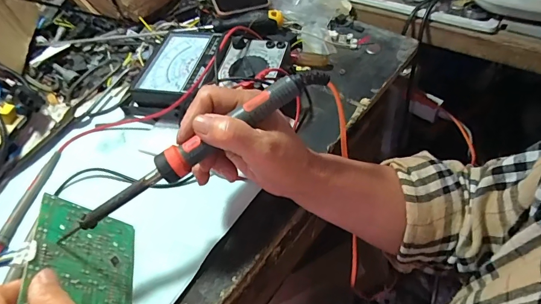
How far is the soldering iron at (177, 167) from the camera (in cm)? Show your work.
Edge pixels: (59, 239), (317, 70)
Physical size parallel to the image plane ≈ 23.6 cm
Size in pixels = √((317 - 59)² + (239 - 70)²) = 308 px
Focal length ≈ 380 px
Depth = focal length × physical size / size in pixels = 380 × 23.6 / 308 = 29.1 cm
